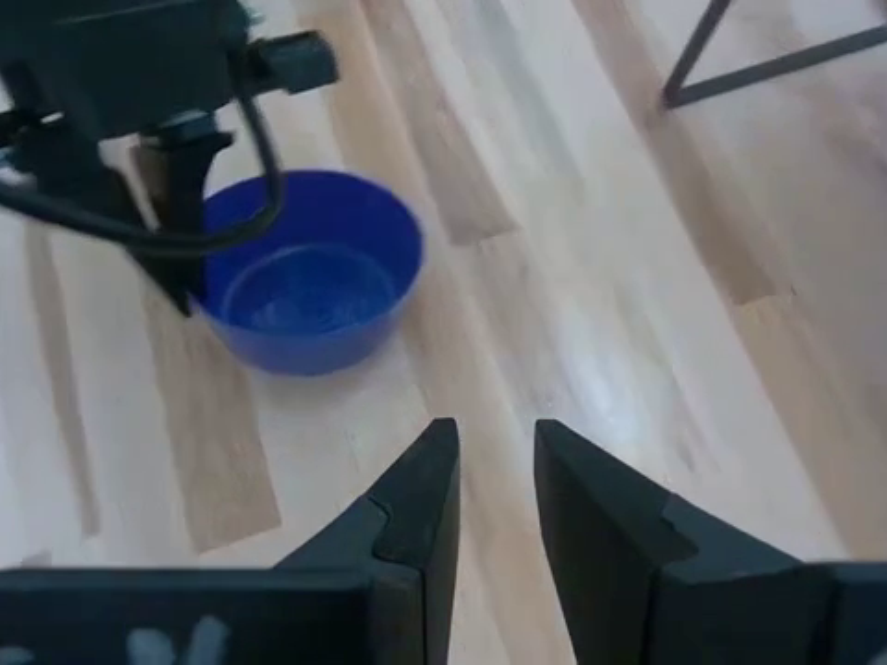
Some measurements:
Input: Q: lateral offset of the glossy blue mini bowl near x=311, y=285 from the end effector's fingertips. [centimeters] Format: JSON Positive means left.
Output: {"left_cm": 8.3}
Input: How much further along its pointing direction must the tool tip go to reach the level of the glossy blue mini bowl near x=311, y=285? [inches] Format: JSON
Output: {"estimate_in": 9.0}
